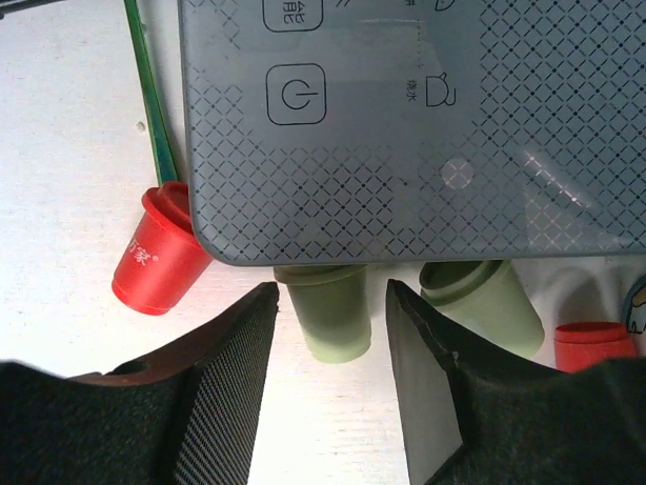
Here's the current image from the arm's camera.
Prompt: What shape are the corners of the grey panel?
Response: The visible corners of the grey panel are rounded.

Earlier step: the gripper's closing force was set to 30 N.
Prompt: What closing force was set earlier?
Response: The closing force was set to 30 N.

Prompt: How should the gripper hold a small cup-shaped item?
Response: Close the jaws gently around its sides so that it isn't crushed.

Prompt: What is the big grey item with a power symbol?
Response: It looks like the control panel of an electric appliance, such as a cooker.

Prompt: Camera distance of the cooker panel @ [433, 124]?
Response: That's 0.12 m.

